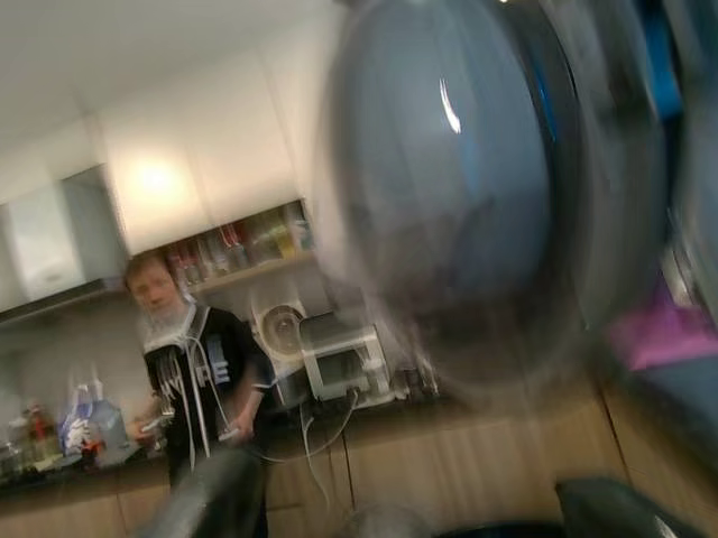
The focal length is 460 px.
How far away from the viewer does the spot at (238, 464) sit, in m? Close to 0.072 m.
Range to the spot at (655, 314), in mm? Looks like 286 mm.
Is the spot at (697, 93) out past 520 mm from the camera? no
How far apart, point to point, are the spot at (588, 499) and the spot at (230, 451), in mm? Just about 53 mm.
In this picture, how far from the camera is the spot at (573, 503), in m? Roughly 0.059 m from the viewpoint.
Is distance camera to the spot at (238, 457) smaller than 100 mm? yes
